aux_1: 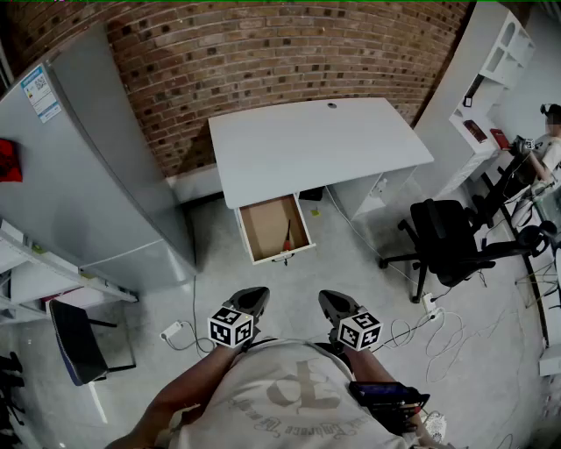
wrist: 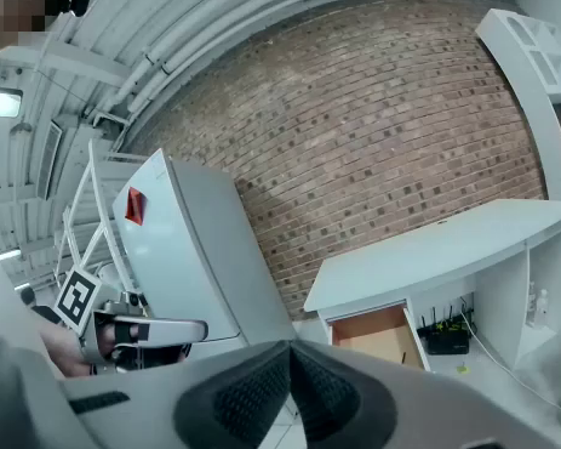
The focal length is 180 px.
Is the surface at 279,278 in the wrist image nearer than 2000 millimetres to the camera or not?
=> yes
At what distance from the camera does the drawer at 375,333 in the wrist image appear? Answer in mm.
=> 583
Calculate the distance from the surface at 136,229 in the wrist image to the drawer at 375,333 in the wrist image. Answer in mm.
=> 1162
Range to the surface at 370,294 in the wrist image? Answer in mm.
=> 484
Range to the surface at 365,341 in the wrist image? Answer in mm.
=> 571
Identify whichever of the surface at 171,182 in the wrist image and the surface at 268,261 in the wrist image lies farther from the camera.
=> surface at 268,261 in the wrist image
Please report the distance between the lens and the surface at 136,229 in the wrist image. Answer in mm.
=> 769
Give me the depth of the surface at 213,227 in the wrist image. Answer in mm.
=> 841
